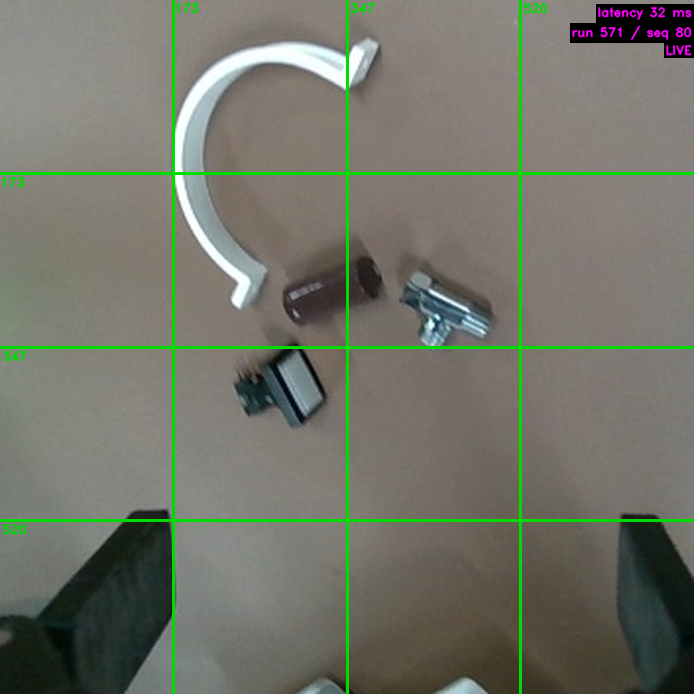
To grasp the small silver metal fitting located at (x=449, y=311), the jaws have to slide right.
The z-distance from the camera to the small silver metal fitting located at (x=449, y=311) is 0.48 m.
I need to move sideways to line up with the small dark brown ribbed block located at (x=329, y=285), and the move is 0.06 m to the left.
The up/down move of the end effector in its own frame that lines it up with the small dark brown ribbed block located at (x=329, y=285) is 0.02 m up.
